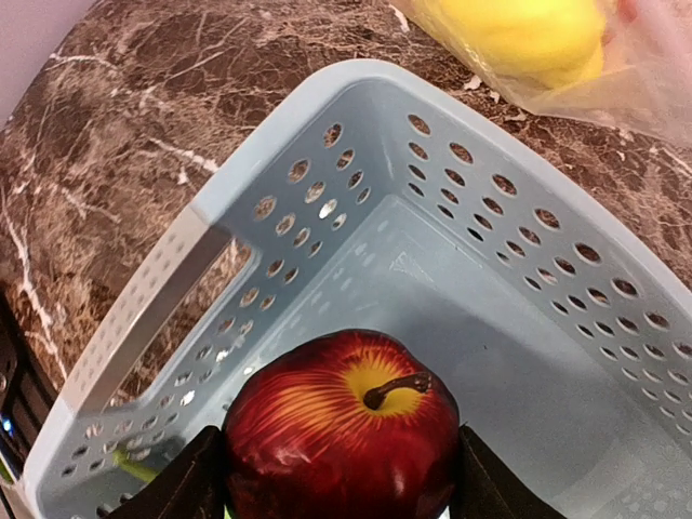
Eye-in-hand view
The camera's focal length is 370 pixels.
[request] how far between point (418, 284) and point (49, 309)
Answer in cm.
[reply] 24.7
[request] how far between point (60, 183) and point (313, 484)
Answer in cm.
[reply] 28.6
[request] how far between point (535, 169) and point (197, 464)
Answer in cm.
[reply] 10.5
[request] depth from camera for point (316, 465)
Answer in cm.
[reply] 7.1
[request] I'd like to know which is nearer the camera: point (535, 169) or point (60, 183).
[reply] point (535, 169)
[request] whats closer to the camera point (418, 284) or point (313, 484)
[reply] point (313, 484)
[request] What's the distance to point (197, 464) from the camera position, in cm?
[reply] 7.3
